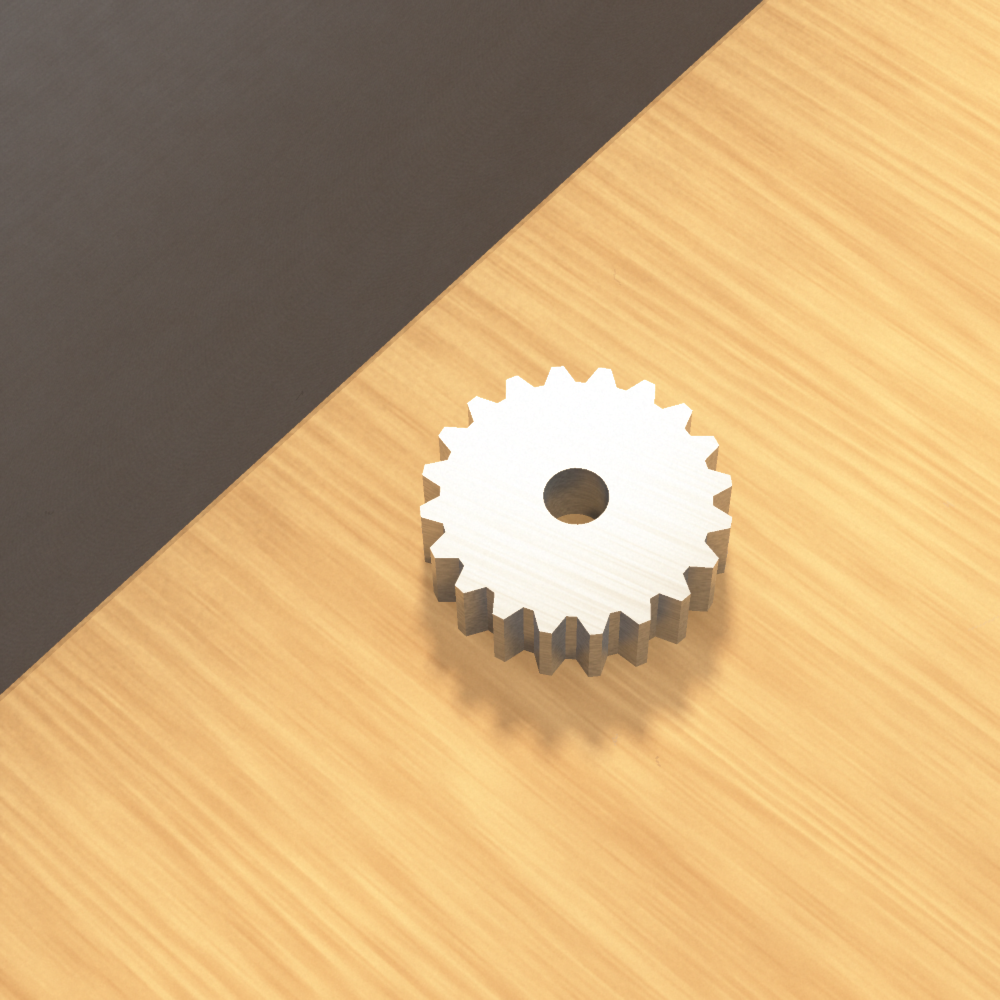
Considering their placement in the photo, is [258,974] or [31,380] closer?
[258,974]

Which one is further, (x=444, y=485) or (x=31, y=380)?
(x=31, y=380)

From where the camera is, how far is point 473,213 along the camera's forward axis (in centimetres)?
80.1

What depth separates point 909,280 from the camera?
44.7 cm

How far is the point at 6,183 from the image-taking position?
1.920 ft

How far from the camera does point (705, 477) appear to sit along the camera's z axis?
1.333 feet

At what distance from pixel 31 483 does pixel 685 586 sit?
331 mm

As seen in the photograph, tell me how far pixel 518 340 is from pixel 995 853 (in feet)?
0.432

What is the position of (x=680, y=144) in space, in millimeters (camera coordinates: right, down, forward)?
(36, -72, 466)

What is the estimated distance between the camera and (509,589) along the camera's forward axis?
0.396 m

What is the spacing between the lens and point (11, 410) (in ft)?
2.126

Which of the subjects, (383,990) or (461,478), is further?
(461,478)

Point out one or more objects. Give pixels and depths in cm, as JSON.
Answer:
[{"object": "gear", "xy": [556, 563], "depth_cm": 39.8}]

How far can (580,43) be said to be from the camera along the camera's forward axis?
78.8 centimetres

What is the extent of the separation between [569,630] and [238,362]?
0.356 m

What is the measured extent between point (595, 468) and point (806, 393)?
5.1 centimetres

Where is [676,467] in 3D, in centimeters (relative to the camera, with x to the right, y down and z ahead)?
(3.1, -0.6, 40.8)

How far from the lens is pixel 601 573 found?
39.7 centimetres
